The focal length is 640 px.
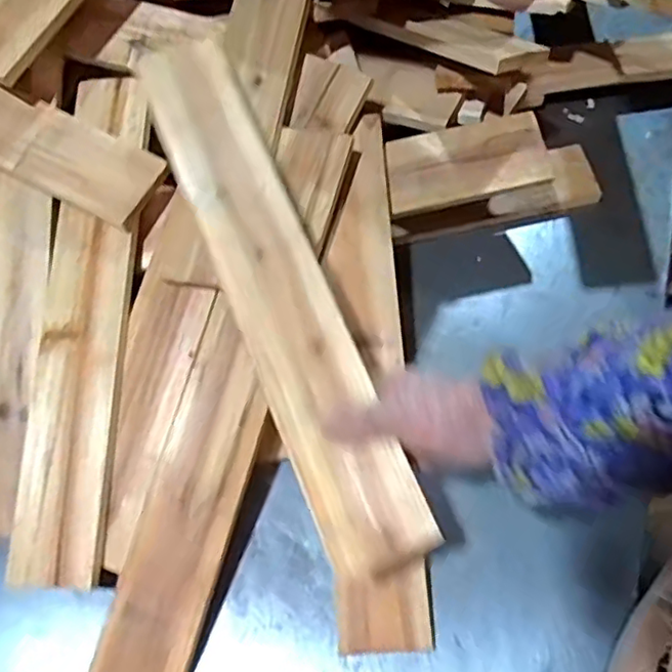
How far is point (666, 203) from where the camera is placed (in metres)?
0.74

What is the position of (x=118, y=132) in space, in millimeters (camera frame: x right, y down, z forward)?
(-212, -198, 620)

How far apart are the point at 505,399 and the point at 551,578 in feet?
0.73

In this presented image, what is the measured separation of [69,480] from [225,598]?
173 millimetres

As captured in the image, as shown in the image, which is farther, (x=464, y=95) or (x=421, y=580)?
(x=464, y=95)

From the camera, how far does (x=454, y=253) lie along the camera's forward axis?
2.380 ft

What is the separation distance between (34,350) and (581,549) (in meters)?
0.53

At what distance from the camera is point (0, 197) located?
2.021 ft

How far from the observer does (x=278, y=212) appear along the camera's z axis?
0.53 meters

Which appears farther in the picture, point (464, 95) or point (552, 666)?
point (464, 95)

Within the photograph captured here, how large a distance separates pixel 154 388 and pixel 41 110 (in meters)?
0.30

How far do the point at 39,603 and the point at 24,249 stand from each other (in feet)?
1.08

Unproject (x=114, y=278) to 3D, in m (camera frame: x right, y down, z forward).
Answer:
(-0.209, -0.054, 0.598)

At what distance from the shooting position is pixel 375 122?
25.59 inches

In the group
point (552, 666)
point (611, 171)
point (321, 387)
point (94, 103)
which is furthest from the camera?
point (611, 171)

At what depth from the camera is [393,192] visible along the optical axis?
0.64 metres

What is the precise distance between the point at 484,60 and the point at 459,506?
1.384 ft

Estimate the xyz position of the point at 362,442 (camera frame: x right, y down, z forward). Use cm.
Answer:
(1.9, 7.7, 46.3)

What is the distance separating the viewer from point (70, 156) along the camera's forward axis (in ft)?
1.98

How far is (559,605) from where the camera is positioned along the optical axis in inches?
21.57

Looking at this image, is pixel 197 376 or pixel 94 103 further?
pixel 94 103

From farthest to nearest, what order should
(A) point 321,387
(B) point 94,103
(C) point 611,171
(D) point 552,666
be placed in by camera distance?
1. (C) point 611,171
2. (B) point 94,103
3. (D) point 552,666
4. (A) point 321,387

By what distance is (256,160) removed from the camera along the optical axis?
21.41 inches
